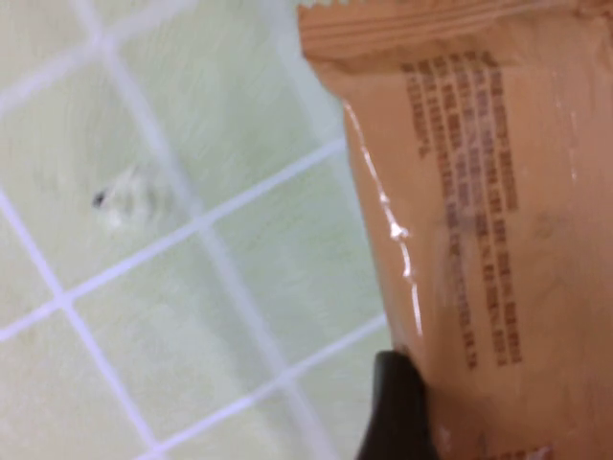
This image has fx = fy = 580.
the point at (101, 349) depth = 0.155 m
the point at (101, 349) ↔ the point at (299, 178) distance = 0.069 m
lens-to-point at (163, 302) distance = 0.155 m
the point at (134, 204) camera distance = 0.150 m
distance camera to the point at (319, 225) = 0.157 m
